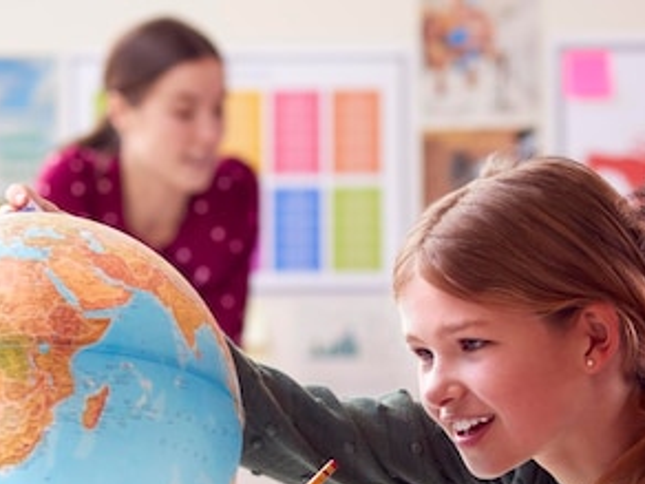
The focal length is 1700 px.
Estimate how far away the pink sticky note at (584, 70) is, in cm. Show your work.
Opposite edges: (586, 47), (586, 100)
Real size: about 14.0 cm
Size in the image = 100 - 47 = 53 px
Distance from the camera = focal length * real size / size in the image = 1700 * 14.0 / 53 = 449.1 cm
